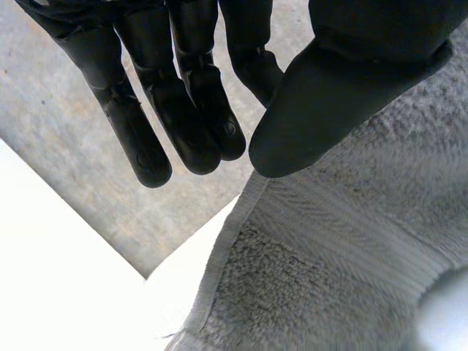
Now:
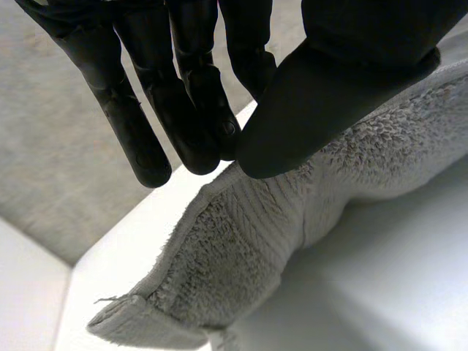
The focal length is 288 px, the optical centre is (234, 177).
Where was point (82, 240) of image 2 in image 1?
[157, 253]
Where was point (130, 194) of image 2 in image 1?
[202, 210]
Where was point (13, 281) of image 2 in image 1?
[97, 285]
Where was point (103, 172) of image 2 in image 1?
[179, 187]
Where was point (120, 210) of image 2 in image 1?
[192, 225]
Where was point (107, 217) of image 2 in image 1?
[180, 232]
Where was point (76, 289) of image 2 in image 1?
[149, 299]
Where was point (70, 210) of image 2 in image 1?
[148, 222]
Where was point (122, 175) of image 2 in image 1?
[196, 191]
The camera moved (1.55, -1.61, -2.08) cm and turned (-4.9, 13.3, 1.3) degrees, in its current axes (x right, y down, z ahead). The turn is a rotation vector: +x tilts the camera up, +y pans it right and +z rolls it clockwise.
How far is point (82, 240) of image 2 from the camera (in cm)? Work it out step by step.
Same point in image 1: (157, 253)
Lens distortion: small
Corrected for the turn = (157, 253) rotated by (4.9, -13.3, -1.3) degrees = (83, 236)
Parallax in y = 236 - 240 = -4 px, too small to triangulate
Depth ≈ 70.9 cm
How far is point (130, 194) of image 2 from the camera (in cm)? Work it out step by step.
Same point in image 1: (202, 210)
Lens distortion: small
Corrected for the turn = (202, 210) rotated by (4.9, -13.3, -1.3) degrees = (132, 188)
Parallax in y = 188 - 194 = -6 px, too small to triangulate
Depth ≈ 73.3 cm
